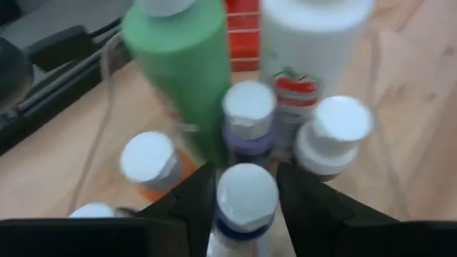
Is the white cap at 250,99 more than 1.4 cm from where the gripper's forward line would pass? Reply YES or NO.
YES
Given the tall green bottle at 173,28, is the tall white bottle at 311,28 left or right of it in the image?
Right
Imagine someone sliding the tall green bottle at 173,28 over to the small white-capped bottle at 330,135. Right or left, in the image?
Right
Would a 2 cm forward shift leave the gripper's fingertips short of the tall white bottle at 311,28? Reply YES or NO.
NO
